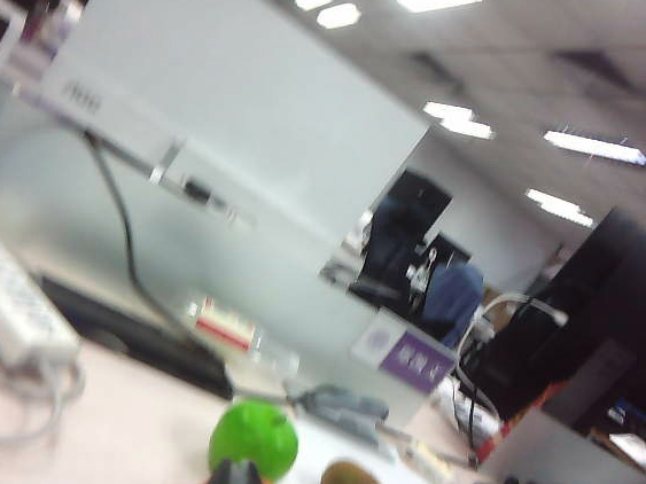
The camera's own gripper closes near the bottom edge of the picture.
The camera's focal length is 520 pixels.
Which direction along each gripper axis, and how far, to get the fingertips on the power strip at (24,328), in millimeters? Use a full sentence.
The TCP reaches the power strip at (24,328) after a tool-frame translation of 208 millimeters to the left, 175 millimeters down and 279 millimeters forward.
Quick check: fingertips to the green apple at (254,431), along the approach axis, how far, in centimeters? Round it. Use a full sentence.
Looking down the gripper's axis, the fingertips are behind the green apple at (254,431) by 27 centimeters.
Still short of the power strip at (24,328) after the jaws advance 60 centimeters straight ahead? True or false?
False
